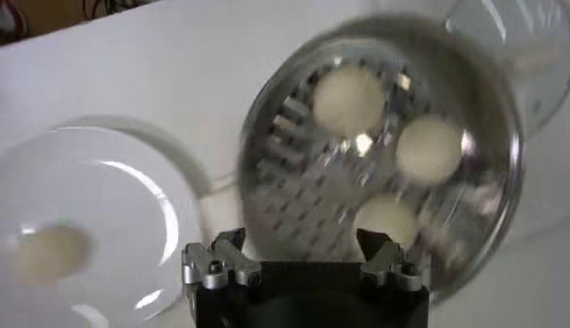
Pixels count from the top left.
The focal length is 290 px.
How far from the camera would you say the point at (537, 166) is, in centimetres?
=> roughly 56.6 cm
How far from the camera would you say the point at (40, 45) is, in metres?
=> roughly 0.406 m
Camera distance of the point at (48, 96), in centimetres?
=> roughly 41.6 cm
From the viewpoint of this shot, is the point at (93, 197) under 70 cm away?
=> yes
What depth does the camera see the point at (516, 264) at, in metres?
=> roughly 0.495 m
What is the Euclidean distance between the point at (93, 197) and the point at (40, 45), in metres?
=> roughly 0.226 m
